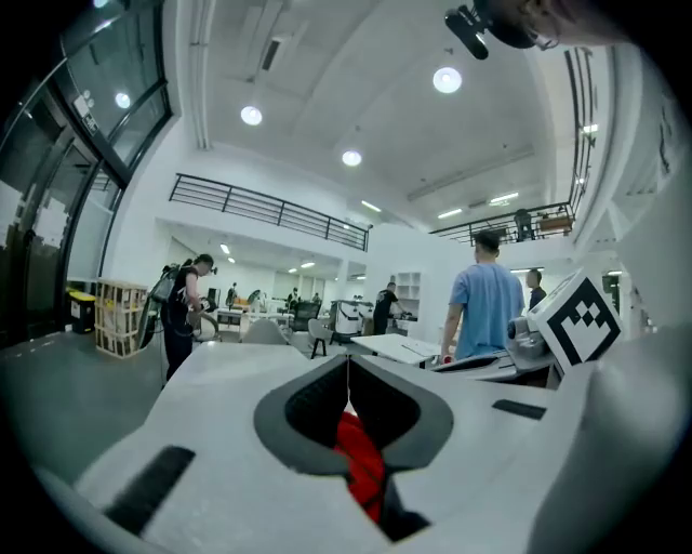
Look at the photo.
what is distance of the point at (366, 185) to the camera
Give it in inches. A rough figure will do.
225
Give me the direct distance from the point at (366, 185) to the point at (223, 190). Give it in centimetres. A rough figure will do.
475
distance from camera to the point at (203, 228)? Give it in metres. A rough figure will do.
3.21
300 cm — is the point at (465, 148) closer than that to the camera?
no
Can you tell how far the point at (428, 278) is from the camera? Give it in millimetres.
3503
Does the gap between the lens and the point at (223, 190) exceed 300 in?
no
